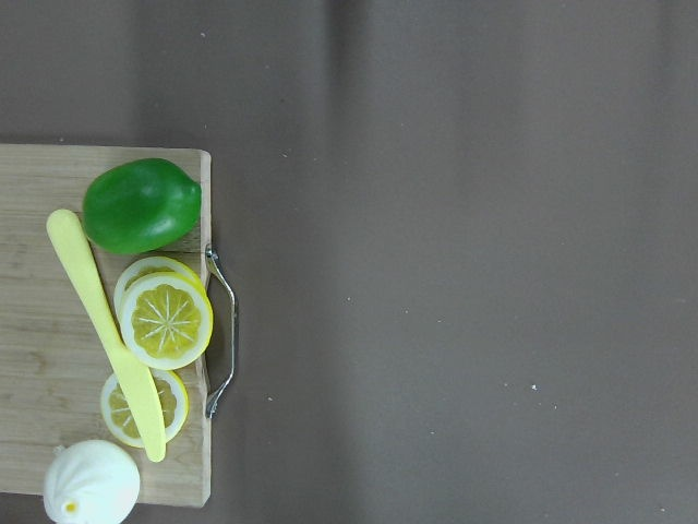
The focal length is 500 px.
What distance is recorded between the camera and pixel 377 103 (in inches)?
12.56

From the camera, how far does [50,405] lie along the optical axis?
0.34 metres

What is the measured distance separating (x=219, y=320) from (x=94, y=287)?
8.1cm

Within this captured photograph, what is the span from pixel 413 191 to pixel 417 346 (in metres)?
0.10

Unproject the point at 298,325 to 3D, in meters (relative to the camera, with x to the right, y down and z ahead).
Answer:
(-0.035, 0.044, 0.339)

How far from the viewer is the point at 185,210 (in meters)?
0.28

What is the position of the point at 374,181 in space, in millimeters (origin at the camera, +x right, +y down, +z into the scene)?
(16, -51, 325)

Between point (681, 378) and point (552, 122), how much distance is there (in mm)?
186

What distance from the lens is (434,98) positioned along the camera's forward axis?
0.32 m

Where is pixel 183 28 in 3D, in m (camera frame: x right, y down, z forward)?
(-0.106, -0.147, 0.321)

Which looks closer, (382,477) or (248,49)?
(248,49)

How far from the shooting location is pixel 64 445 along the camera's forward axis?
343 mm

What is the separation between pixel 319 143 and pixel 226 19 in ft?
0.32

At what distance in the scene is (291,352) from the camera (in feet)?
1.12

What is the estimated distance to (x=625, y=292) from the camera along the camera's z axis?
1.062ft

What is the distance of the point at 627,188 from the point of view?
0.32m

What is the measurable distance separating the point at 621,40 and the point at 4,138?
40.0cm

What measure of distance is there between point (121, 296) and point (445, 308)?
20.8 cm

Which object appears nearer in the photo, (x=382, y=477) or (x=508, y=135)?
(x=508, y=135)

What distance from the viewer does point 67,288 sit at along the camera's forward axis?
32.9cm
